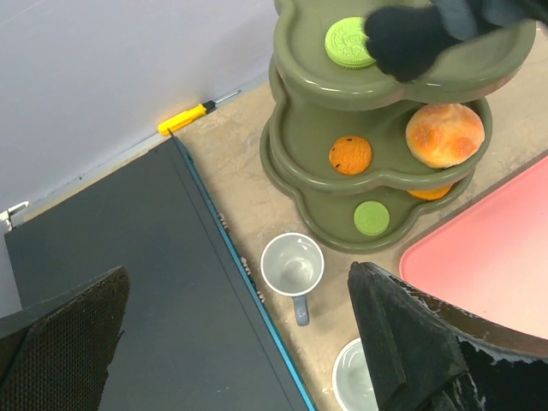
1. Can you tell how far the bun @ (444, 135) is from the camera? (Unit: mm)
Around 330 mm.
2. For this image, determine the depth of the grey mug @ (293, 266). (Unit: mm)
The depth is 406 mm.
3. the point at (279, 169) or the point at (467, 49) nearer to camera
That would be the point at (467, 49).
